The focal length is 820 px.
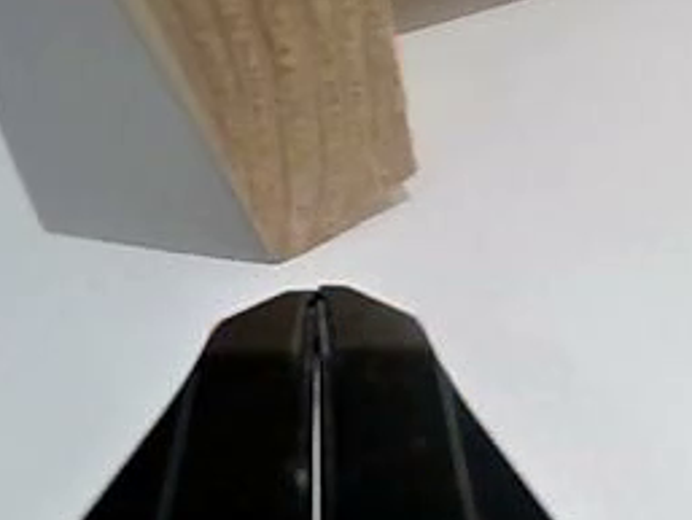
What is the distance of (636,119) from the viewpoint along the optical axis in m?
0.129

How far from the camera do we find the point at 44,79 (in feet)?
0.453

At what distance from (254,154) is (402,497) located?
4.9 centimetres

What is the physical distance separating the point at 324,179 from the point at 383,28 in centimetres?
2.2

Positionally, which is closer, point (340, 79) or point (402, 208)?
point (340, 79)

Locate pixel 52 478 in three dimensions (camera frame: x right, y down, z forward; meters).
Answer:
(-0.036, 0.027, 0.099)

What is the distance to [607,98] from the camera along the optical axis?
131 millimetres

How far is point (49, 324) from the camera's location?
0.365 ft

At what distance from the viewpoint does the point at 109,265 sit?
0.117 m

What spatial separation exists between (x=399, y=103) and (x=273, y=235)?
2.5cm

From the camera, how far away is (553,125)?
129mm

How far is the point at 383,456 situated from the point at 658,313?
5.7 cm

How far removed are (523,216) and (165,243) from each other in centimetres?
5.3

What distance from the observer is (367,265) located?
0.381 ft

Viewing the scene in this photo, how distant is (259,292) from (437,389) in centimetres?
4.0

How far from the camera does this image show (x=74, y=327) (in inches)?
4.37

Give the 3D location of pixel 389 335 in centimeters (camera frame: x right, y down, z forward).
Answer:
(0.5, 0.8, 9.0)

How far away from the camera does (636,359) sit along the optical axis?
0.108 m

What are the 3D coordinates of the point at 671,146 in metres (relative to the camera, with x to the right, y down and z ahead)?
(0.049, -0.017, 0.126)
